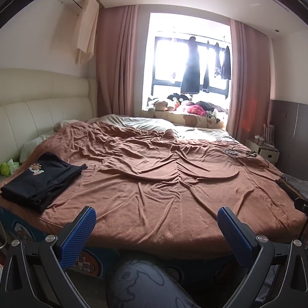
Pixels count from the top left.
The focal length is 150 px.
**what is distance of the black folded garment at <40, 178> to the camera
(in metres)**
~0.443 m

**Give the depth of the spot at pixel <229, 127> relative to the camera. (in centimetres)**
~175.9 cm

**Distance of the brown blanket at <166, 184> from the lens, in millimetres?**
~567 mm

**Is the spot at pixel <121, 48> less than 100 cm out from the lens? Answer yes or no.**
no

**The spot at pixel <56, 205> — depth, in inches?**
~14.9 in

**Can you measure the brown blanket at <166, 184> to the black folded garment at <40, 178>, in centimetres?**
~51.8 cm

